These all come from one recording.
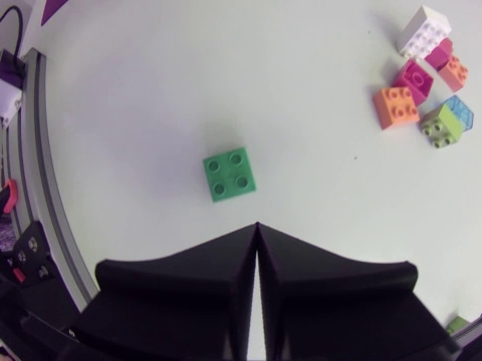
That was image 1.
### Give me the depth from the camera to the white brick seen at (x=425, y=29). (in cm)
11.7

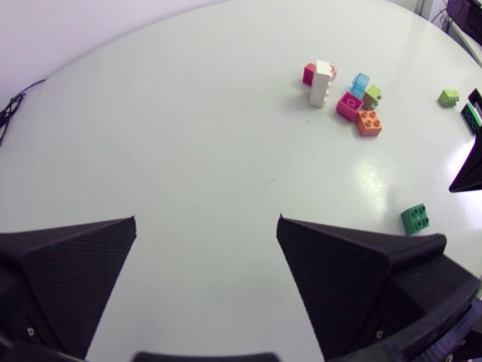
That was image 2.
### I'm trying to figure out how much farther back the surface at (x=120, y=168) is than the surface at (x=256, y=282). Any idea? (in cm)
6.7

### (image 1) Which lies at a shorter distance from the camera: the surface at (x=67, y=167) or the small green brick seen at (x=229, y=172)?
small green brick seen at (x=229, y=172)

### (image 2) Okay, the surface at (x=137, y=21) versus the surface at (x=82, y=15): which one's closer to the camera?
surface at (x=82, y=15)

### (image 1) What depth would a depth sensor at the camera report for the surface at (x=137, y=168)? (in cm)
18.5

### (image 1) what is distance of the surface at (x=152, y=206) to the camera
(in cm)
18.0

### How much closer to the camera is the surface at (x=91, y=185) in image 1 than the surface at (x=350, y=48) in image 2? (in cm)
19.4

